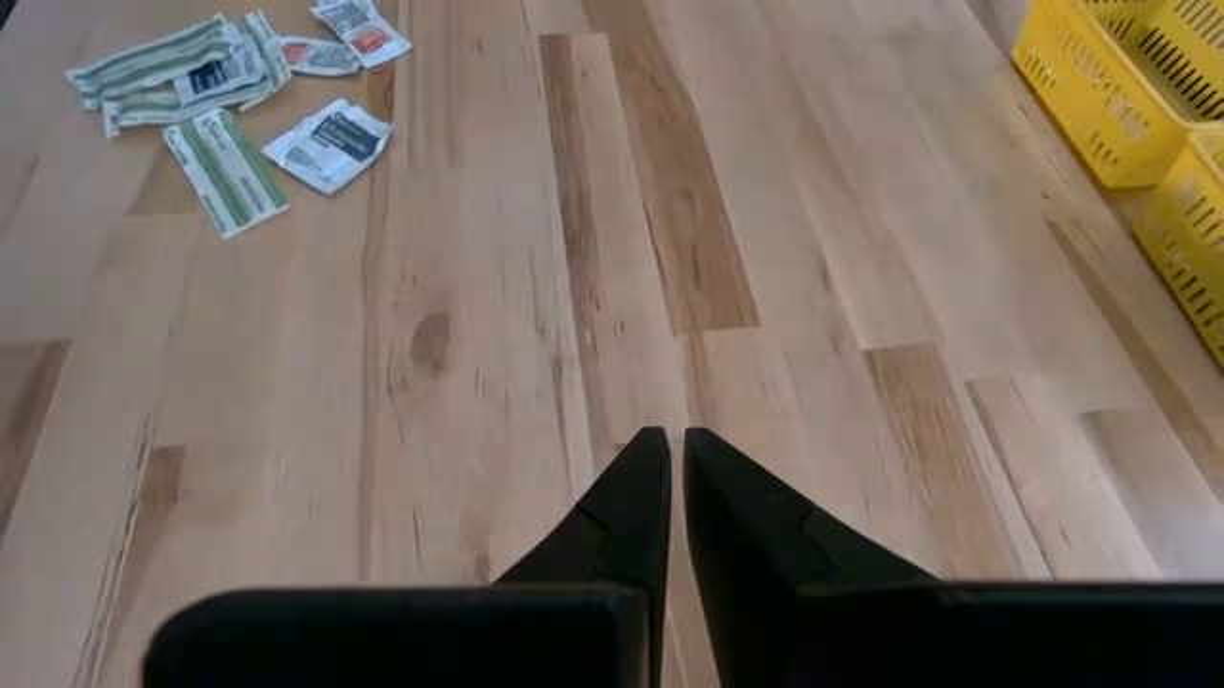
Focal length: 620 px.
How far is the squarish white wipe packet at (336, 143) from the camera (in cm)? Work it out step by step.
Physical size ≈ 5.4 cm
Edges: (293, 173), (374, 118)
Apparent size = sqrt((374 - 293)^2 + (173 - 118)^2) = 98 px
Distance = focal length * physical size / apparent size = 620 * 5.4 / 98 = 34.2 cm
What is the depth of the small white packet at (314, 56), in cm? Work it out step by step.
Physical size ≈ 4.8 cm
Edges: (282, 52), (360, 63)
Apparent size = sqrt((360 - 282)^2 + (63 - 52)^2) = 79 px
Distance = focal length * physical size / apparent size = 620 * 4.8 / 79 = 37.7 cm
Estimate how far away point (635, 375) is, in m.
0.28
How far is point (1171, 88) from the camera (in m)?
0.39
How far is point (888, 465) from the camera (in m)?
0.26
